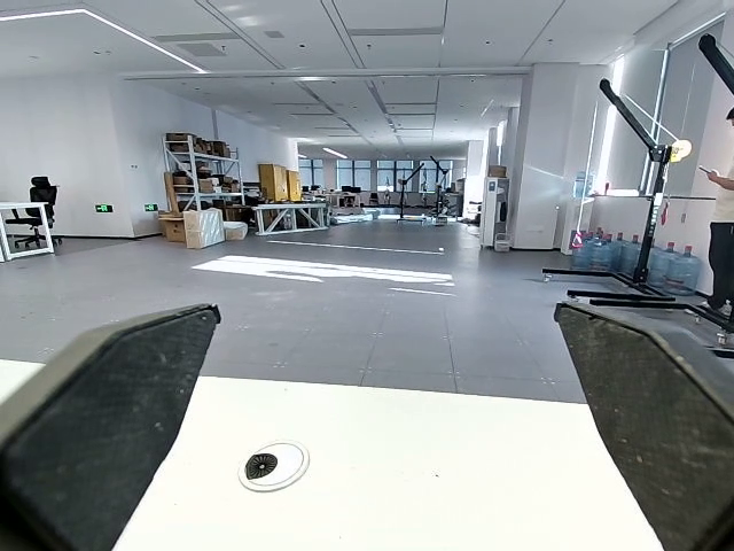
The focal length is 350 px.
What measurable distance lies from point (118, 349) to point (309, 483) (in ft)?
0.906

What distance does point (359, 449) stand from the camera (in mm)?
333

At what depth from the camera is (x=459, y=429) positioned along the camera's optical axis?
359 millimetres

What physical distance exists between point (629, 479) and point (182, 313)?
0.346 ft

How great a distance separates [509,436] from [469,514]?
0.343 feet

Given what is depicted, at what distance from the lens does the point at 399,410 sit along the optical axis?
1.279ft

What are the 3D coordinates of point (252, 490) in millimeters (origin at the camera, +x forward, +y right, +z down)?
(288, -107, 164)

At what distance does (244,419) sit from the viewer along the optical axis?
0.372 meters

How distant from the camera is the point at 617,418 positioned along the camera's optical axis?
7.4 cm

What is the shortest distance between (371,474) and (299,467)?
6.4 centimetres

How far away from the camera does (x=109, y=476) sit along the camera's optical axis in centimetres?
6.2

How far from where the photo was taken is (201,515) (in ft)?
0.871

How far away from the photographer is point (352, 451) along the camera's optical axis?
1.082 ft

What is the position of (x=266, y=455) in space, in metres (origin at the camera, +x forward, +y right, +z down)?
(0.323, -0.107, 0.151)

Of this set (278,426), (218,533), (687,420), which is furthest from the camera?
(278,426)

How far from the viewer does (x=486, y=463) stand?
319mm

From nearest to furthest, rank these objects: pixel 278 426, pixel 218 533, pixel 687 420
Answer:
pixel 687 420
pixel 218 533
pixel 278 426

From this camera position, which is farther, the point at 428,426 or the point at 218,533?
the point at 428,426

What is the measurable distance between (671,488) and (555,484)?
284 millimetres

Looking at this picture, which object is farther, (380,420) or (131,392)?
(380,420)

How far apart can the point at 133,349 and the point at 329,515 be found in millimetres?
256

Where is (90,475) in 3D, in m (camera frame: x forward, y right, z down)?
(0.058, -0.049, 0.031)

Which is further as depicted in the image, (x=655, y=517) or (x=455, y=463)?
(x=455, y=463)
